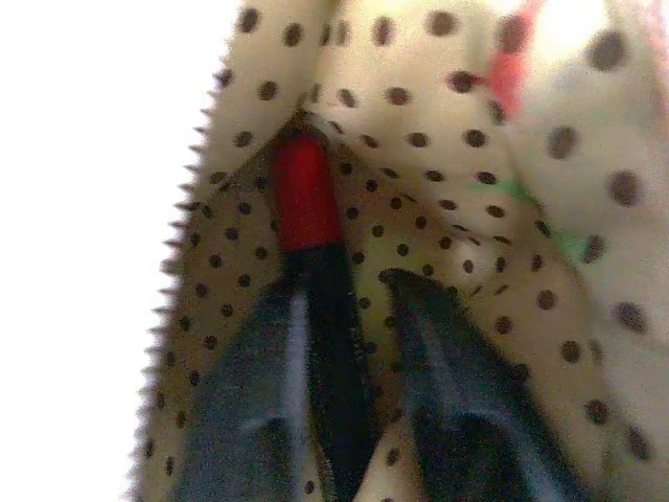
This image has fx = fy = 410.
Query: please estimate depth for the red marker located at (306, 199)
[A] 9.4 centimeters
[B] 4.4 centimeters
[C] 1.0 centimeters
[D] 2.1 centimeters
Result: A
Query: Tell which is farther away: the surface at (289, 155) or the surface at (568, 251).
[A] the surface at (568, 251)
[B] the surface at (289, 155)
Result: B
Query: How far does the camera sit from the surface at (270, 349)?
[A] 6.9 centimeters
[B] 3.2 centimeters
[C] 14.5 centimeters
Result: A
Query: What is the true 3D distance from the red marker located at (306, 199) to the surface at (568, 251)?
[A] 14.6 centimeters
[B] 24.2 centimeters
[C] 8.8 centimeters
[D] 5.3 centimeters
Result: D
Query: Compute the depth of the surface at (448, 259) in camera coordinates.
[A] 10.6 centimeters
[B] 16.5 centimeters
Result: A
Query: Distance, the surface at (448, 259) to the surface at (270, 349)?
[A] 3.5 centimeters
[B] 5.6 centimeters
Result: B
